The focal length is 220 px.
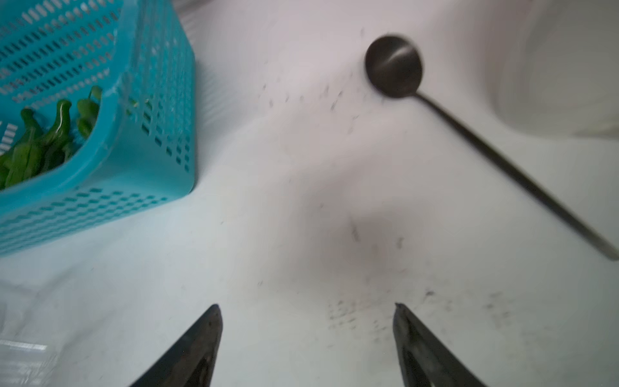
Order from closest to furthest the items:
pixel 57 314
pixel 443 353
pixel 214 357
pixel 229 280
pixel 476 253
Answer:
pixel 443 353
pixel 214 357
pixel 476 253
pixel 229 280
pixel 57 314

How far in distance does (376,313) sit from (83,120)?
365 mm

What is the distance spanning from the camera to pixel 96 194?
0.160 meters

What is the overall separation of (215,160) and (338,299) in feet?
0.549

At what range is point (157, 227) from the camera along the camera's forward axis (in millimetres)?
212

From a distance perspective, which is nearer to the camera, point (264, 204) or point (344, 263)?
point (344, 263)

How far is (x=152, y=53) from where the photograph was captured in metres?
0.169

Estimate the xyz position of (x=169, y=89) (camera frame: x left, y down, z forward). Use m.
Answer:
(0.120, -0.083, 0.189)

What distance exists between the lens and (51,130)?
0.276 m

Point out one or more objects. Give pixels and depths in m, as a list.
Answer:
- black long-handled spoon (394,66): 0.191 m

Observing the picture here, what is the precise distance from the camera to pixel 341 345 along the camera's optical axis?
0.479 feet

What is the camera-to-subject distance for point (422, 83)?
0.195 m

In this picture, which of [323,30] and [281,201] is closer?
[281,201]

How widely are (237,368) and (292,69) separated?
0.260 meters

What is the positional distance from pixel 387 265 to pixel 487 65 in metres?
0.180

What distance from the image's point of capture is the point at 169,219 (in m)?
0.211

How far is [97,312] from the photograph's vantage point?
19.8cm

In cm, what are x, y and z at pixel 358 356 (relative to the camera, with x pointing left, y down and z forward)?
(-3.4, 10.1, 14.2)
